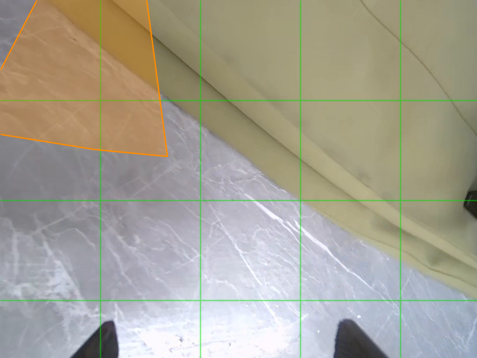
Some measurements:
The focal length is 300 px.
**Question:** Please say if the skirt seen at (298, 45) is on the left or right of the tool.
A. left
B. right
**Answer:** B

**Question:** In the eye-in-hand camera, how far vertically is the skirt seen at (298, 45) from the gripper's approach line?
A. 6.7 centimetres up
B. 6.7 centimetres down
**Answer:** A

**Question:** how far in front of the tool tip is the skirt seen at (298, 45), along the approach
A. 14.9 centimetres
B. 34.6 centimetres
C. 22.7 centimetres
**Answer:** A

